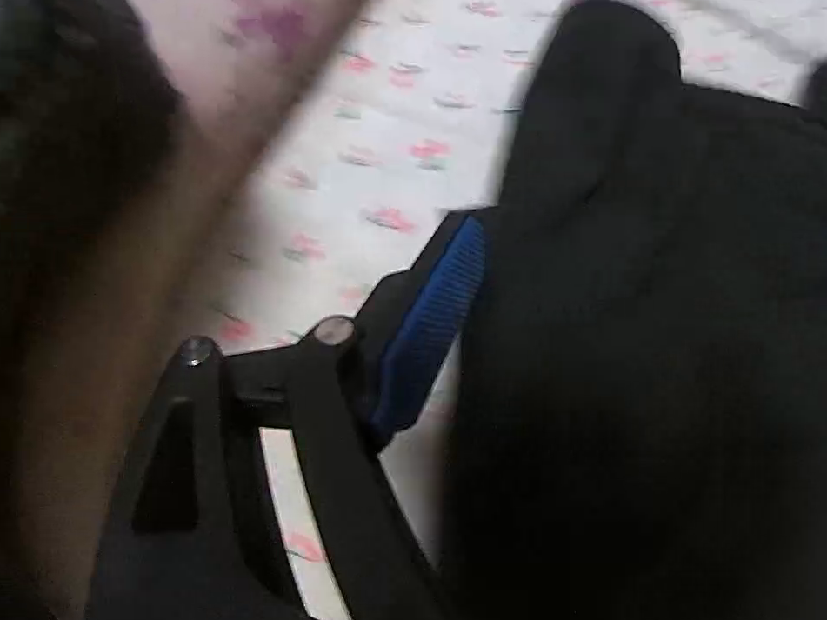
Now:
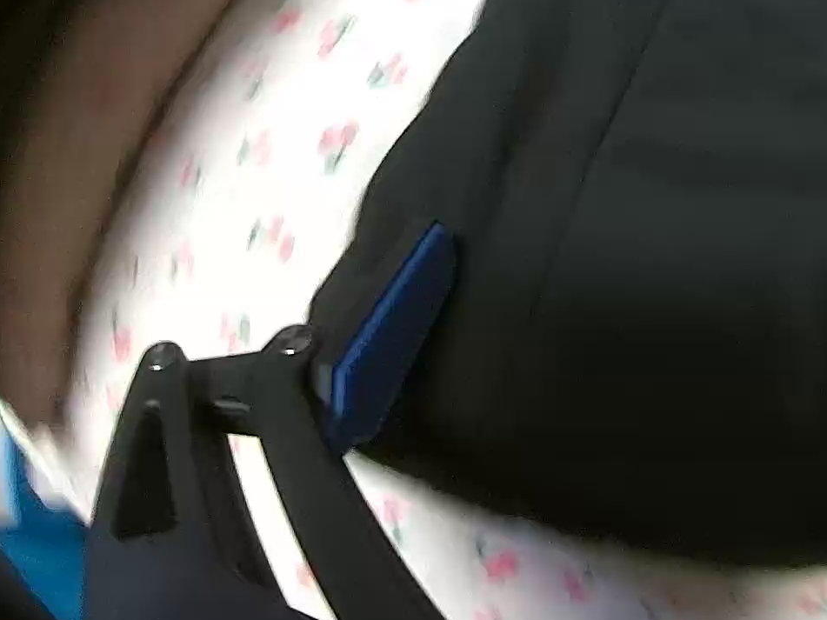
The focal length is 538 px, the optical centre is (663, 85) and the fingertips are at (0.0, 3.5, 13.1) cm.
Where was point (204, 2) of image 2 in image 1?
[151, 320]
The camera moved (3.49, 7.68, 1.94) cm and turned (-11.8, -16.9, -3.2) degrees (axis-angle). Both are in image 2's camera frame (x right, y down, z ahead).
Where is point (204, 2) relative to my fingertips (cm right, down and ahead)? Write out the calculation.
In image 1: (151, 320)
Lens distortion: too large to triangulate
Depth by eye ≈ 15.1 cm
Right of the camera ≈ -18.0 cm
Down from the camera ≈ -3.3 cm
From the fingertips = (right, down, depth) − fingertips = (-18.0, -3.3, 15.1) − (0.0, 3.5, 13.1) = (-18.0, -6.8, 2.0) cm
If I closed now, would that point be between the fingertips? no
